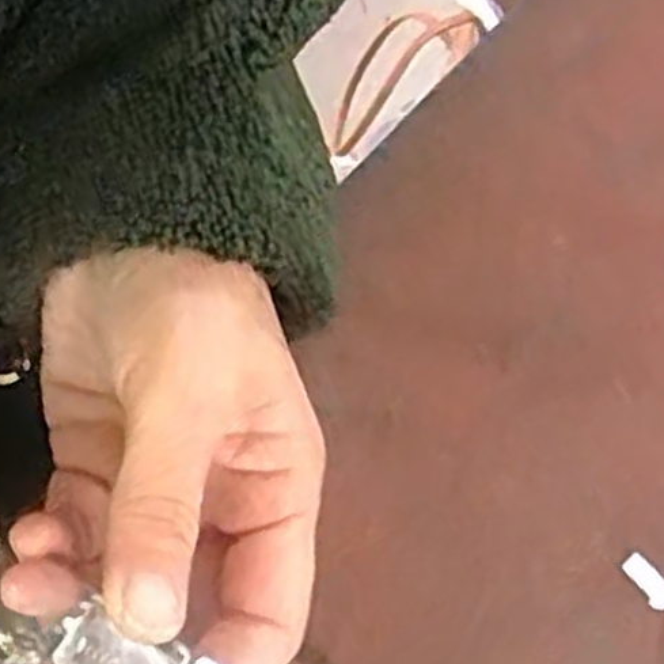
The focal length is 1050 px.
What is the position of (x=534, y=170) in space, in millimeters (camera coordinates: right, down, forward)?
(65, -53, 360)

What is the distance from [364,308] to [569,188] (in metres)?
0.082

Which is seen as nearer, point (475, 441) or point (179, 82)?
point (179, 82)

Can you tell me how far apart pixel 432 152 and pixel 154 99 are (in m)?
0.130

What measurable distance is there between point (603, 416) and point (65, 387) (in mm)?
170

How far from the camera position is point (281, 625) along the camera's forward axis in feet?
0.795

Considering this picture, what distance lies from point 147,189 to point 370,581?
139mm

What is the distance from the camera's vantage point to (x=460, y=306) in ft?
1.122

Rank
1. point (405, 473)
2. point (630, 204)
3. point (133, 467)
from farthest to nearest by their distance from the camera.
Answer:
point (630, 204), point (405, 473), point (133, 467)

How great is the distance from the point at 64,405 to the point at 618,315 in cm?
18.2

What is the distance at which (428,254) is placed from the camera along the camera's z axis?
1.134 feet

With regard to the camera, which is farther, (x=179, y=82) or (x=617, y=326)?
(x=617, y=326)

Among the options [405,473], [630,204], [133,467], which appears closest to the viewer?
[133,467]

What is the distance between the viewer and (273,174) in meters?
0.254

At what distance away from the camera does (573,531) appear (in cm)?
32.8

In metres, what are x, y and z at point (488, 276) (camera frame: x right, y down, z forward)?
(0.049, -0.017, 0.347)

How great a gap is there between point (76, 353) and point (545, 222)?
16.6cm

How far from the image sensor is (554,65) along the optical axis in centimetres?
37.5

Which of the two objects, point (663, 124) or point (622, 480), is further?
point (663, 124)

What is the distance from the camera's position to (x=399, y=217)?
1.134ft

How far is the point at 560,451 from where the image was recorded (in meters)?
0.335

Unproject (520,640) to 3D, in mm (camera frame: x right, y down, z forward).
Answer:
(54, 90, 315)

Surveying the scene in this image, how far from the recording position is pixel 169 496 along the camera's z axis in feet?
0.747
